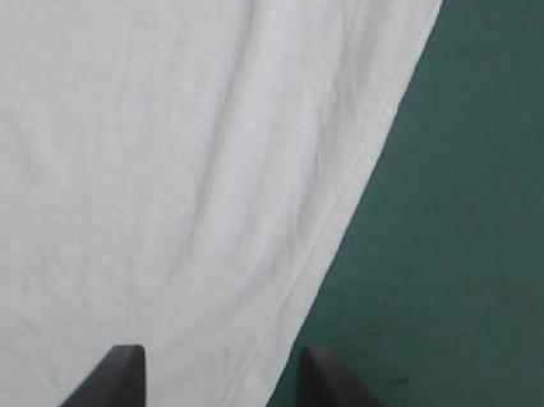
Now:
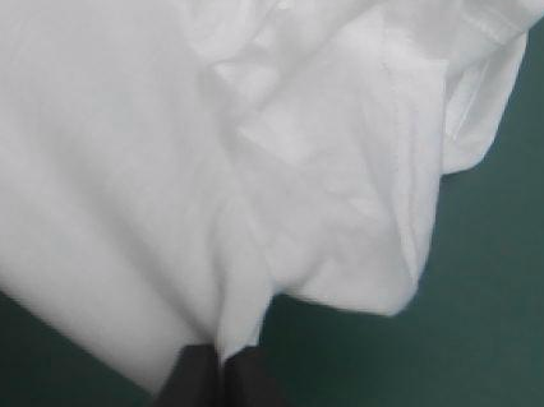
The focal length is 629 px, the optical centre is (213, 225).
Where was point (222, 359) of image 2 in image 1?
on the gripper
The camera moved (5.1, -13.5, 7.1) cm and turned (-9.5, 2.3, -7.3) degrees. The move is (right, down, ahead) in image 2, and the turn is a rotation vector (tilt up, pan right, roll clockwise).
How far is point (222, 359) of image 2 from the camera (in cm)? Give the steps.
In image 1: it moves with the camera, so can't triangulate
Depth by eye ≈ 11.3 cm
